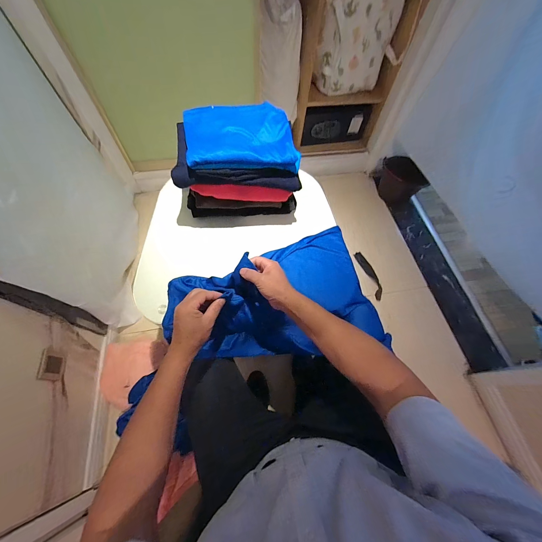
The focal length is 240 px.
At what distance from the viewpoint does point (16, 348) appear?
65.0 cm

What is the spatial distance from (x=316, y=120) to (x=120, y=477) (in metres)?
1.744

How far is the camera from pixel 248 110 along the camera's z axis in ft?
2.035

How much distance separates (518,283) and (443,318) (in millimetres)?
325

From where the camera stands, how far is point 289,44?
3.784 feet

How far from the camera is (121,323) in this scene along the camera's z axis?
42.07 inches

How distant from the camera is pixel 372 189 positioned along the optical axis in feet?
5.625

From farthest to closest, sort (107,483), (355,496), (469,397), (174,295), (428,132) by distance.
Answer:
(428,132) → (469,397) → (174,295) → (107,483) → (355,496)

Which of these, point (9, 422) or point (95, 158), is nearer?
point (9, 422)

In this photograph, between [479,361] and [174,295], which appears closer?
[174,295]

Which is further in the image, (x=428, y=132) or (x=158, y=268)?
(x=428, y=132)

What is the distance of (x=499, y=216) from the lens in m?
1.041

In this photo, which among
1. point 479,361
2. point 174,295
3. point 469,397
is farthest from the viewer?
point 479,361

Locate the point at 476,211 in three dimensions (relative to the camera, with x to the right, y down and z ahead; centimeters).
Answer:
(99.0, -28.5, 115.3)

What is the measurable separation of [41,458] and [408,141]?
6.759 ft

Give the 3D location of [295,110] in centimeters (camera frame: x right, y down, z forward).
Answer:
(14.7, -97.0, 144.8)

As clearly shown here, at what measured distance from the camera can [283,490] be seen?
319 mm

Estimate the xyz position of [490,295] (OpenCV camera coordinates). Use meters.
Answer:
(1.188, 0.131, 1.296)

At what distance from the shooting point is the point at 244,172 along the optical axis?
0.570 metres

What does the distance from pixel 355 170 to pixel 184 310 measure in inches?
67.68

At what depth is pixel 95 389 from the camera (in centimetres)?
91.5

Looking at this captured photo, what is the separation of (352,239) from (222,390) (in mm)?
1110

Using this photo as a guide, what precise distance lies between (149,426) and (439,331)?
4.195ft
